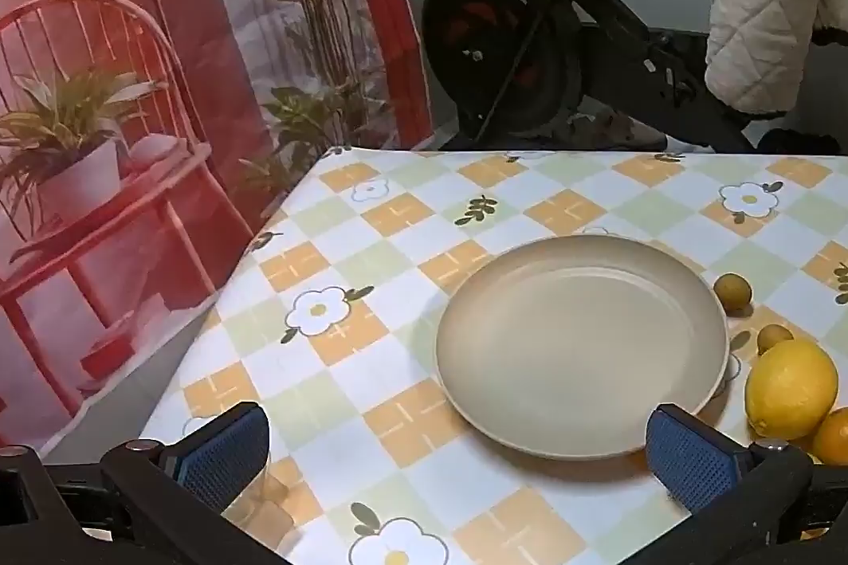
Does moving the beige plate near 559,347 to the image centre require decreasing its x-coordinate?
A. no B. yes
B
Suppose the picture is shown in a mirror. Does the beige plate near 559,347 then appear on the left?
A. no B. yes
B
